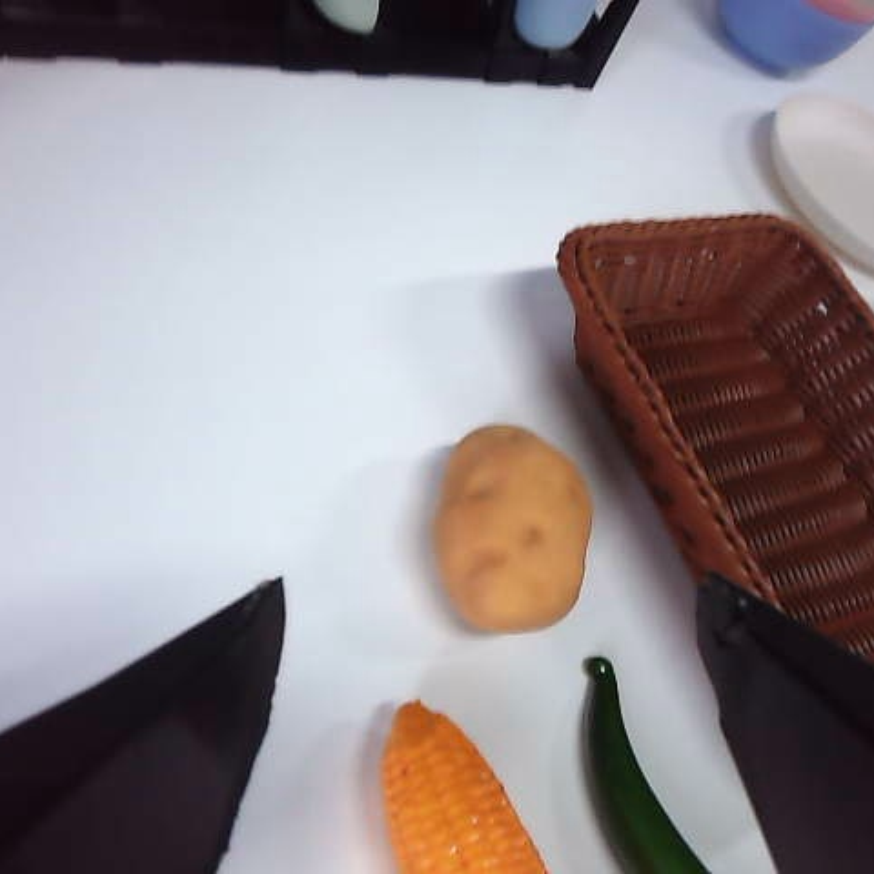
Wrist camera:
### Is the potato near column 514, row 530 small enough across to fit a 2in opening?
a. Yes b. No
b.

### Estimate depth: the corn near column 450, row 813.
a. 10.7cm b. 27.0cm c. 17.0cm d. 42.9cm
b.

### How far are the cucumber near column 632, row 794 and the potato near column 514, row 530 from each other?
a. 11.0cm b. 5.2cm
a.

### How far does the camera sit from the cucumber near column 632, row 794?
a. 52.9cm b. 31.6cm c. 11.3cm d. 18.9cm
b.

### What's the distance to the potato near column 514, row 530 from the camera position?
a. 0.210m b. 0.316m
b.

